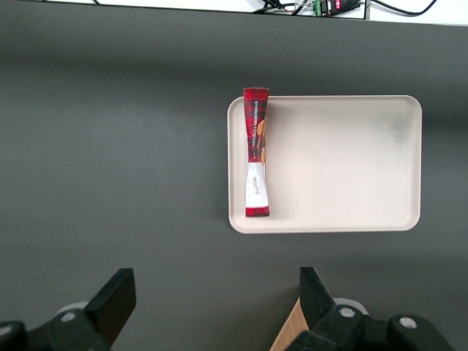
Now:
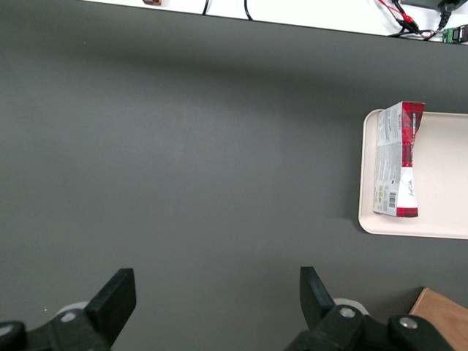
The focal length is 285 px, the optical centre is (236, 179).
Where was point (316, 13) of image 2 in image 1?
out of view
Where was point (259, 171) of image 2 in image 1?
[118, 173]
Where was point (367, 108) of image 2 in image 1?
[232, 96]
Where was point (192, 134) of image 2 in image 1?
[43, 138]
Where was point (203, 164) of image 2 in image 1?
[58, 169]
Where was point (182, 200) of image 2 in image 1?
[39, 210]
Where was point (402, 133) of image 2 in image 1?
[246, 124]
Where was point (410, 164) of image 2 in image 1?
[253, 159]
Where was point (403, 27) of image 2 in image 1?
[265, 2]
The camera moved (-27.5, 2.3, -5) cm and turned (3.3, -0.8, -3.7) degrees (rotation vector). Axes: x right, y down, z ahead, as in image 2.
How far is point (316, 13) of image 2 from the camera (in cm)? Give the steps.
Match in image 1: out of view, so can't triangulate
Depth by eye ≈ 61.8 cm
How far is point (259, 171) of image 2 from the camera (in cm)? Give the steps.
Match in image 1: (118, 173)
Lens distortion: small
Corrected for the turn = (118, 173) rotated by (-3.3, 0.8, 3.7) degrees = (123, 182)
Disparity in x = 123 − 259 = -136 px
Pixels from centre = 123 − 236 = -113 px
Depth = (focal length × move right − pixels from centre × move ahead) / disparity = (285 × (-27.5) − (-113) × (-5)) / (-136) = (-7837.5 − 565) / (-136) = -8402.5 / (-136) = 61.8 cm
